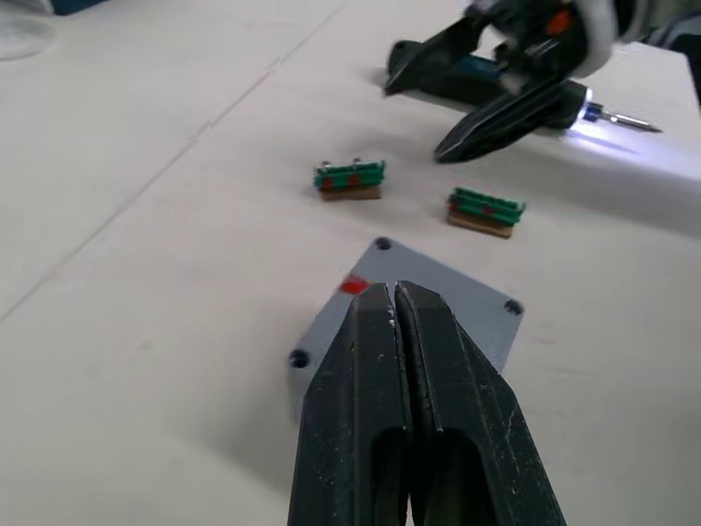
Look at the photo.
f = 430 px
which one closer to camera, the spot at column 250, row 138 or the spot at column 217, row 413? The spot at column 217, row 413.
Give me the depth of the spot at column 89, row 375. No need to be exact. Roughly 187 millimeters.
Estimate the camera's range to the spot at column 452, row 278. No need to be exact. Roughly 179 millimeters.
